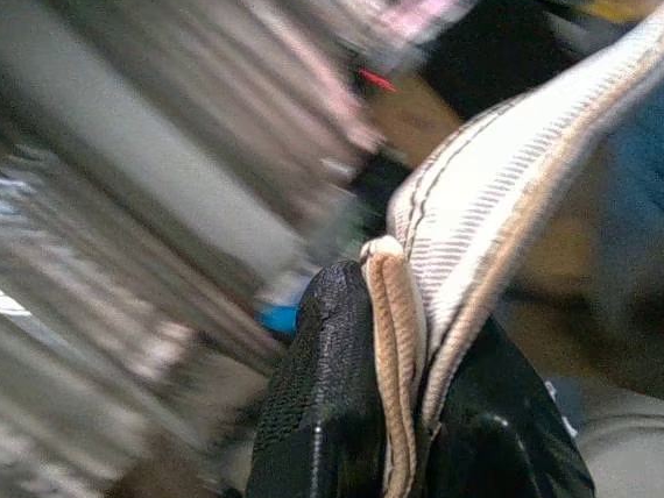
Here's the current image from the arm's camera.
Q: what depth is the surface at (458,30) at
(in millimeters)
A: That's 857 mm.
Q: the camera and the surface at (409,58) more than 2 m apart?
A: nope
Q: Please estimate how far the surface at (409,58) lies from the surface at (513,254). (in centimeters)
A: Best guess: 93.3 cm.
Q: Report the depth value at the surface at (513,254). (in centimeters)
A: 6.5 cm or so.
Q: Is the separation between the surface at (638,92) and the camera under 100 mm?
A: yep
